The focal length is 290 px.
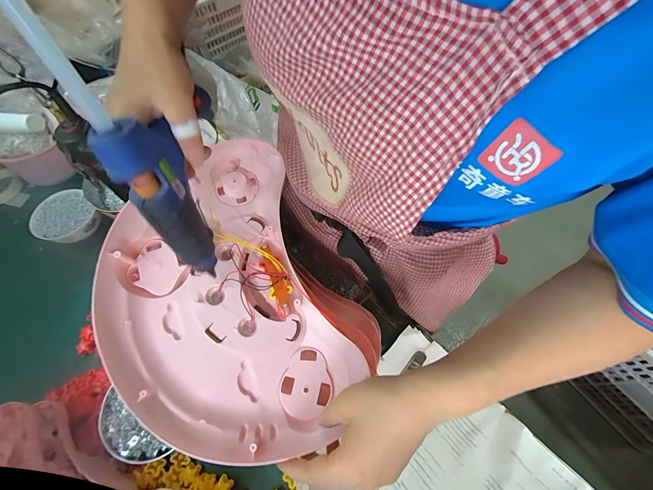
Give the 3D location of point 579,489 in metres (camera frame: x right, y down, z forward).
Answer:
(0.316, 0.305, 0.361)

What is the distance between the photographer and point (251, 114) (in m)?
0.985

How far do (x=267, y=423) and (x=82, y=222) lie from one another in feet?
1.675

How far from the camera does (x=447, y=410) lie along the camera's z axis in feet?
0.696

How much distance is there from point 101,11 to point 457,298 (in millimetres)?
1046

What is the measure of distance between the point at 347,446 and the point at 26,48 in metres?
0.909

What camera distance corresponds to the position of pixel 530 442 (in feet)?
1.266

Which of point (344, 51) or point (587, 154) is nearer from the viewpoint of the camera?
point (587, 154)

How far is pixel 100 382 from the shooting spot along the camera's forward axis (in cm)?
43.9

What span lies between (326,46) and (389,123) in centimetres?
5.4

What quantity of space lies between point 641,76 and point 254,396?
1.124 ft

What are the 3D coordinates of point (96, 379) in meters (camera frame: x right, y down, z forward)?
(-0.350, 0.204, 0.440)

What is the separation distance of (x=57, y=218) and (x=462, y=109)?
2.240 feet

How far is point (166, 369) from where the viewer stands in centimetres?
29.0

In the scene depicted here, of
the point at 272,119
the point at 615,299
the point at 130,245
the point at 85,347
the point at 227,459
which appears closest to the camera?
the point at 615,299

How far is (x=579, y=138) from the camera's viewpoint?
4.70 inches

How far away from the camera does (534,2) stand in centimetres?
10.8

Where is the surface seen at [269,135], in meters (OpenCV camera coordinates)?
(-0.210, -0.403, 1.064)

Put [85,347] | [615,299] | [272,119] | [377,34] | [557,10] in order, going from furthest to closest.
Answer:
[272,119] → [85,347] → [615,299] → [377,34] → [557,10]

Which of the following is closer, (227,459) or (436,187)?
(436,187)

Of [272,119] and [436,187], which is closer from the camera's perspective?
[436,187]

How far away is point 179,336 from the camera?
30.9 cm

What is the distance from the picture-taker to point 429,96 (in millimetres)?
141
